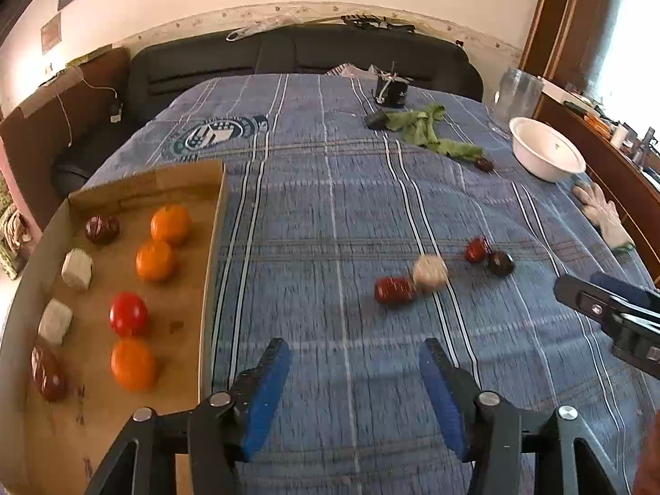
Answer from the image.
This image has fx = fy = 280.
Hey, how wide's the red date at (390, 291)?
about 1.9 cm
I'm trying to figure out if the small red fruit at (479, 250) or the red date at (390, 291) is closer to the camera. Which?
the red date
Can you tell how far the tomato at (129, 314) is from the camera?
about 13.2 cm
